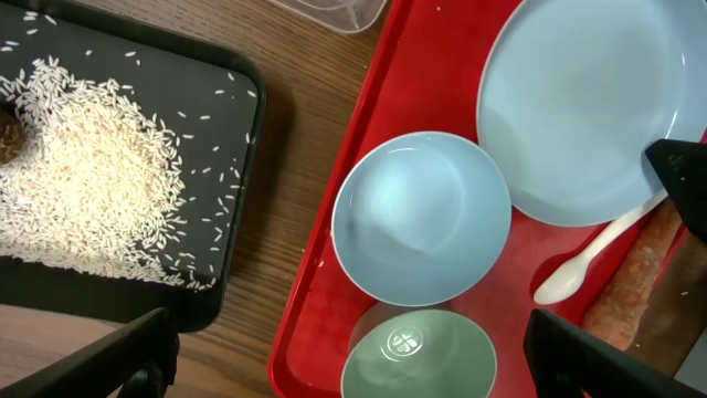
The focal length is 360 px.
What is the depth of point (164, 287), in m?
0.272
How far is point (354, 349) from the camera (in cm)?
25.4
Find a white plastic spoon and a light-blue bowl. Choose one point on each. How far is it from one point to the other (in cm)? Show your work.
White plastic spoon: at (560, 285), depth ≈ 30.6 cm
Light-blue bowl: at (421, 219), depth ≈ 28.0 cm
Difference in the image plane ≈ 13.8 cm
Depth difference = 30.6 - 28.0 = 2.6 cm
Distance = sqrt(difference in the image plane^2 + depth difference^2) = sqrt(13.8^2 + 2.6^2) = 14.0 cm
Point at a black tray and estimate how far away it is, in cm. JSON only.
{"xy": [38, 286], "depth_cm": 24.2}
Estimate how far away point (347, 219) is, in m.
0.263
